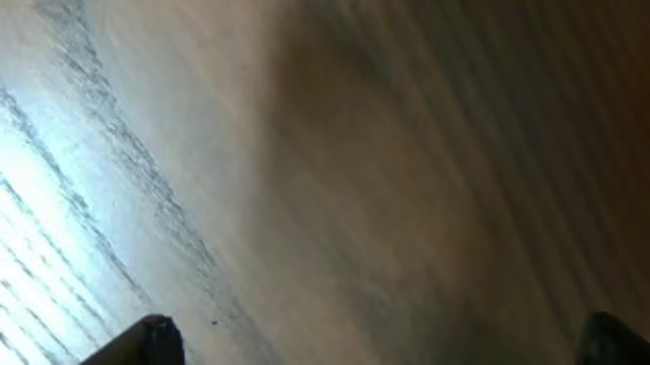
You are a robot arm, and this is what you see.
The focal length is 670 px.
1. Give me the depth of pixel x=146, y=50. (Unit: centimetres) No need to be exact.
Roughly 17 centimetres
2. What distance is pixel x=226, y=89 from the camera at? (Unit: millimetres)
Roughly 173 millimetres
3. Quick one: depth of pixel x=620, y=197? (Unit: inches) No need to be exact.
Roughly 8 inches
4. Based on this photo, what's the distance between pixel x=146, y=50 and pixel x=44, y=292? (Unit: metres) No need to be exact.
Roughly 0.07 metres
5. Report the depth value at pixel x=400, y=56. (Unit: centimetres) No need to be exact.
Roughly 18 centimetres
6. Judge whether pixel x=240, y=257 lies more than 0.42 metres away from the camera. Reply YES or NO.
NO
